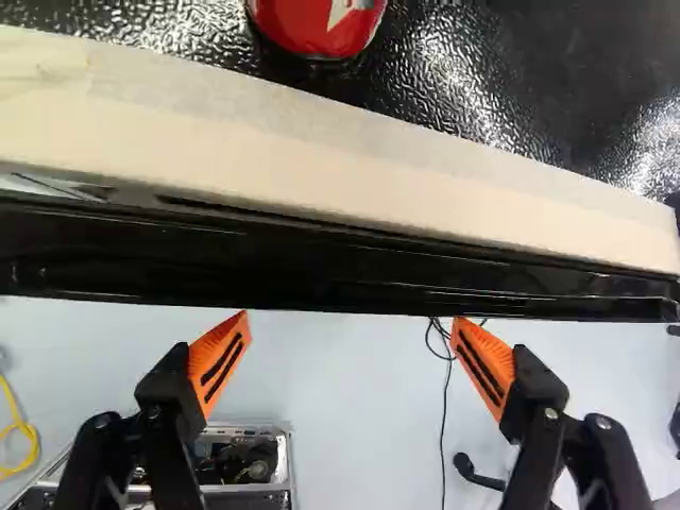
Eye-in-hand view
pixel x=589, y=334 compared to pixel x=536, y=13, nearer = pixel x=536, y=13
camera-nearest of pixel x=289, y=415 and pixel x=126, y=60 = pixel x=126, y=60
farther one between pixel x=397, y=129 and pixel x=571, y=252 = pixel x=571, y=252
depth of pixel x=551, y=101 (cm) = 15.8
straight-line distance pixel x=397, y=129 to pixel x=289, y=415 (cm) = 99.8
